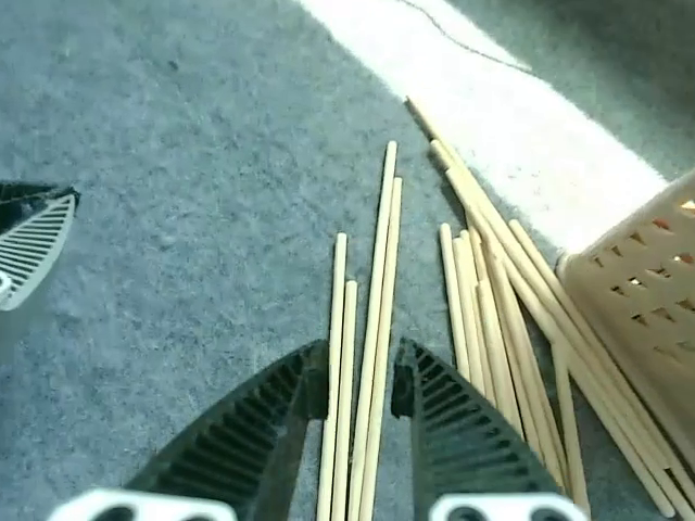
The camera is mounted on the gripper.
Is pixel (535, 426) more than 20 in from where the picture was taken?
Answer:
no
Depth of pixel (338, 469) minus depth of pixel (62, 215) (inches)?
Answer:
1.3 in
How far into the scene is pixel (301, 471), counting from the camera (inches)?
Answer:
8.6 in
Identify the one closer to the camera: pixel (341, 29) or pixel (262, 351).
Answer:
pixel (262, 351)
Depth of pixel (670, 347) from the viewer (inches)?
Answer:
8.2 in
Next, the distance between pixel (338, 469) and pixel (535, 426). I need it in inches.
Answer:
3.6 in
